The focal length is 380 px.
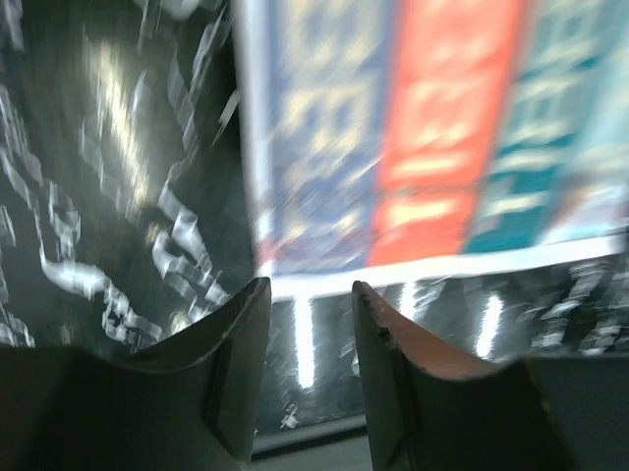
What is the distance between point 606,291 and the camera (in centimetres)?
34.0

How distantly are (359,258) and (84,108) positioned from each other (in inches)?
6.70

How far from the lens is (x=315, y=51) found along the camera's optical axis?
7.13 inches

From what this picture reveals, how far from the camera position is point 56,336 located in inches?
8.82

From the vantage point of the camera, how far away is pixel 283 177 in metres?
0.210

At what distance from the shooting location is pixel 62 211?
0.625 ft

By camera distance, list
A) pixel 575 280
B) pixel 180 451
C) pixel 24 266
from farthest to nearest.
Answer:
pixel 575 280, pixel 24 266, pixel 180 451

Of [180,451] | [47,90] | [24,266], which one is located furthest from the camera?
[24,266]

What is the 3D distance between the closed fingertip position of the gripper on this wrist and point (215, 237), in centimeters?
9.1

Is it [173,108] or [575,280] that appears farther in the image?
[575,280]

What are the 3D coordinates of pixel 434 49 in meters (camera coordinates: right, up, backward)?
(0.059, 0.094, -0.188)

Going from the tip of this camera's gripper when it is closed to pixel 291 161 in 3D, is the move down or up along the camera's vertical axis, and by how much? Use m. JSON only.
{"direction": "up", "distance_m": 0.061}

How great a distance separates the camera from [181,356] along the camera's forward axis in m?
0.072

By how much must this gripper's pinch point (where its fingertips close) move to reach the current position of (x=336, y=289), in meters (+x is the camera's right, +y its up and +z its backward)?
(0.016, -0.015, -0.110)

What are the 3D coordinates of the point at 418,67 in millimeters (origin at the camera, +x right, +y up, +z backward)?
(51, 86, -191)

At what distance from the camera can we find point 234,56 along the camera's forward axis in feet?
0.577

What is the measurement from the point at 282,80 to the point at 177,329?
163mm

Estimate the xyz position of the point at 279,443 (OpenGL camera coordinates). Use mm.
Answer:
(-31, -177, -330)

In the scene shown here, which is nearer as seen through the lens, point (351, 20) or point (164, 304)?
point (351, 20)

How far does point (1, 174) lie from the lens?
6.92 inches

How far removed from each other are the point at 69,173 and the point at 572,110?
10.81 inches

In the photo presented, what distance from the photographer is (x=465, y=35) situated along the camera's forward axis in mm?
187

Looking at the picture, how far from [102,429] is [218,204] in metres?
0.177

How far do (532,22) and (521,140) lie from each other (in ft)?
0.207

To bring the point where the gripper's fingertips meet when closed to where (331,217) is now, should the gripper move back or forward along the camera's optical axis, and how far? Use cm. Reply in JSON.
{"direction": "forward", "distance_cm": 8.1}

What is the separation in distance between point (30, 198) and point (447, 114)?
217 mm

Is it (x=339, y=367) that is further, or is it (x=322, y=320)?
(x=339, y=367)
